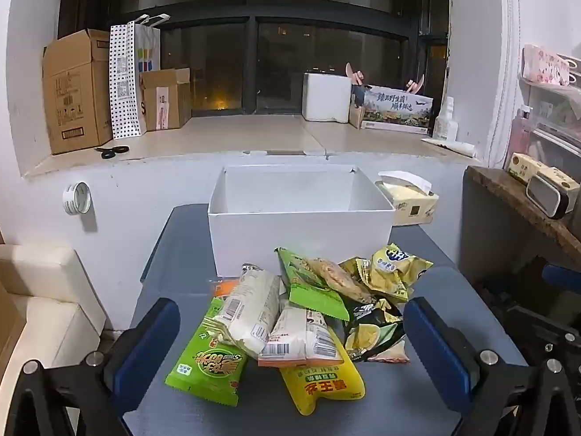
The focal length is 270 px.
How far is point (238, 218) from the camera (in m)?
0.378
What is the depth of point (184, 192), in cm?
62.5
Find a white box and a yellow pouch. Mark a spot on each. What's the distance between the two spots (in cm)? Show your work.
White box: pixel (304, 222), depth ≈ 39.4 cm
Yellow pouch: pixel (331, 382), depth ≈ 26.1 cm
Offset across the image ≈ 17.8 cm
Depth offset = 39.4 - 26.1 = 13.3 cm
Distance = √(offset across the image² + depth offset²) = √(17.8² + 13.3²) = 22.2 cm
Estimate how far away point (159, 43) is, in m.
0.833
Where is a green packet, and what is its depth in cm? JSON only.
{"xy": [209, 368], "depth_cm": 25.2}
